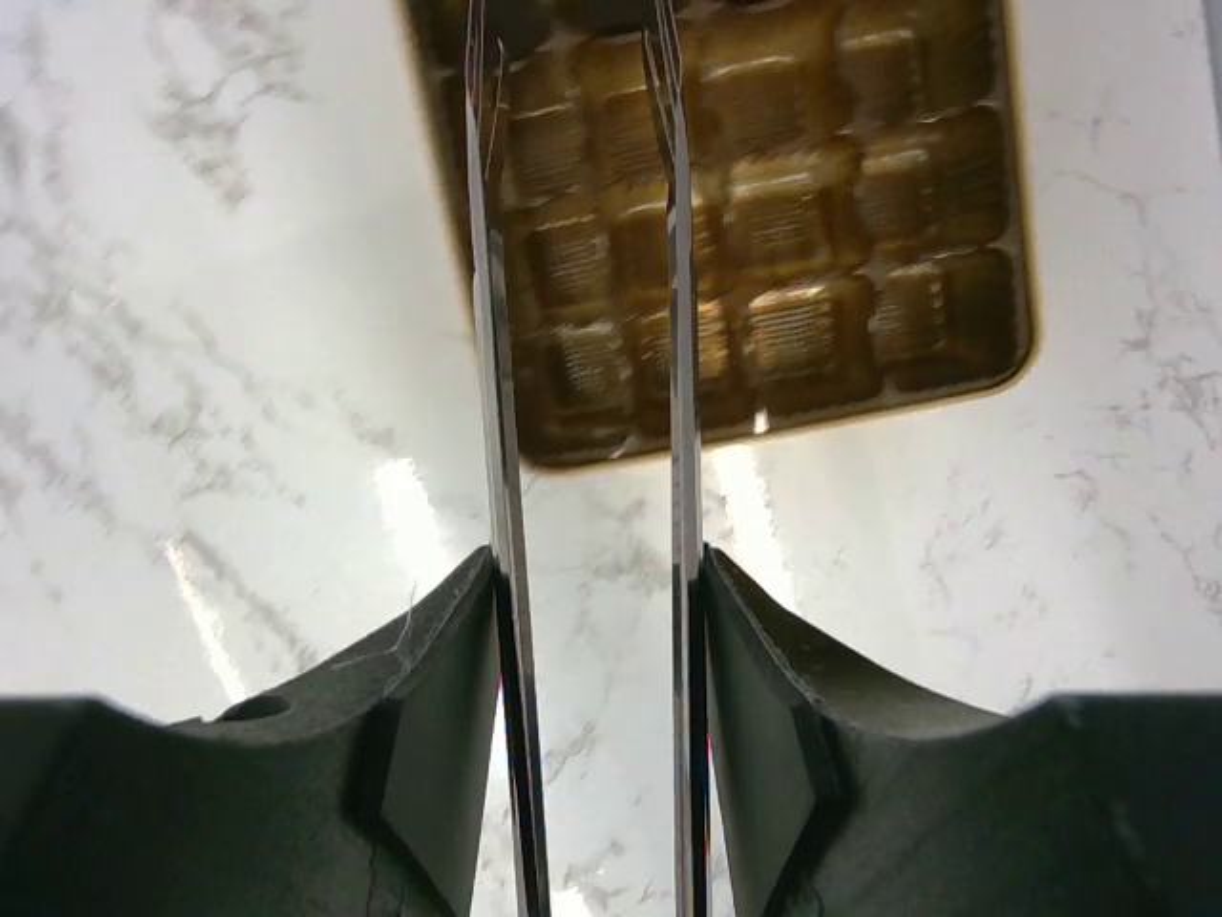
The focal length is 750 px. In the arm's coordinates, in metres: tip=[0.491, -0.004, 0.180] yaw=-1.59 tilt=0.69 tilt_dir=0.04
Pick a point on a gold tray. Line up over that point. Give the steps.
Gold tray: pixel (802, 211)
Going straight down, the gripper lands at: (616, 466)
Offset right in the picture: about 0.066 m
Offset up in the picture: about 0.087 m
Picture right, in the arm's axes = (cos(yaw), sin(yaw)) = (cos(-1.59), sin(-1.59)) = (-0.019, -1.000)
Picture up, in the arm's axes = (-sin(yaw), cos(yaw)) = (1.000, -0.019)
Move = offset right * picture right + offset up * picture up = 0.066 * (-0.019, -1.000) + 0.087 * (1.000, -0.019) = (0.086, -0.068) m
Target = tip + move = (0.491, -0.004) + (0.086, -0.068) = (0.577, -0.072) m
Distance to move = sqrt(0.086^2 + (-0.068)^2) = 0.110 m
Lined up to begin with (within 0.02 m)? 0.110 >= 0.02, so no
